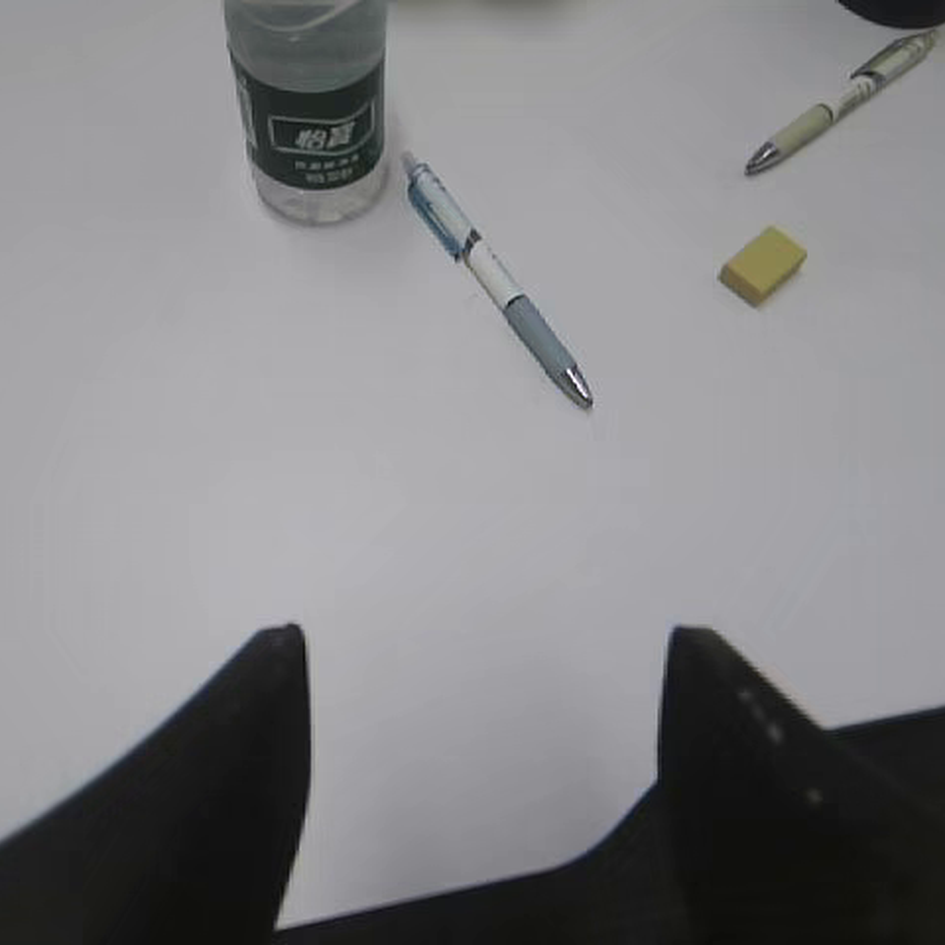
Q: Where is the pen at pixel 432,201 left-right relative to the gripper fingers, and how far?
A: Left: 1.8cm
Q: Would the hand remain short of the yellow eraser following a 10cm forward move along its axis? True or false?
A: True
Q: what move, relative to the hand itself, reaches the bottle at pixel 310,58
A: Left: 5.7cm, up: 7.8cm and forward: 26.1cm
Q: Can you tell how far the pen at pixel 432,201 is from the camera?
A: About 42.5cm
Q: Looking at the wrist camera feed, what's the up/down separation between the pen at pixel 432,201 and the gripper's pointing line?
A: Up: 2.0cm
Q: hmm, the yellow eraser... left of my hand or right?
A: Right
